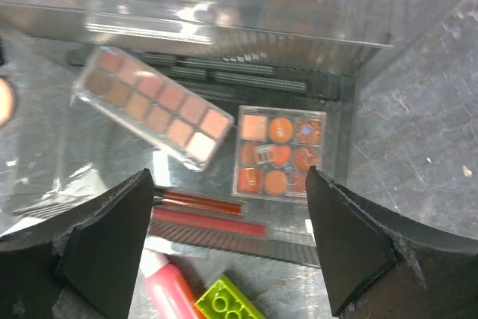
1. If the image were mirrored left-to-right, which side would the green brick at 221,303 be on relative to the eyeshadow palette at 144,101, right or left?
left
2. Sweeping the gripper from the image's right edge toward its left edge, which object does it meet first, the green brick at 221,303 or the eyeshadow palette?
the green brick
